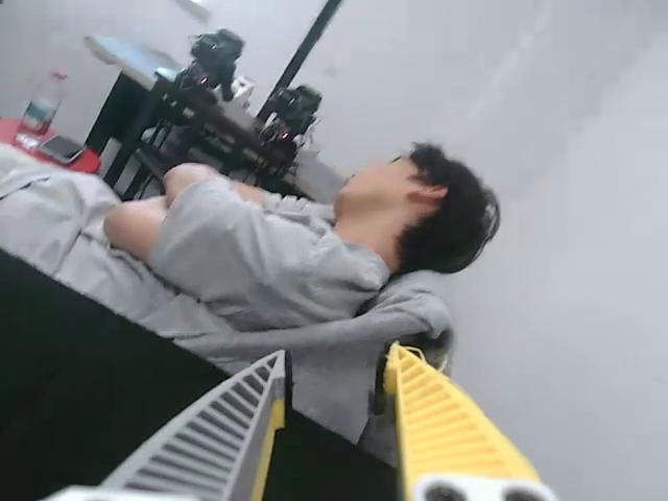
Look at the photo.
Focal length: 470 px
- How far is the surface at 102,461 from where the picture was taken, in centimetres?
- 32 cm
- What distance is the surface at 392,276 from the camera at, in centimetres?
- 67 cm
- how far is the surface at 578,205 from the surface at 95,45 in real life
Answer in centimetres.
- 128 cm
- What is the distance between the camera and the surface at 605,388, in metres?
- 0.87 m
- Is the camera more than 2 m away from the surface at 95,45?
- no
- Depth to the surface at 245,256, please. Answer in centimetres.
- 48 cm
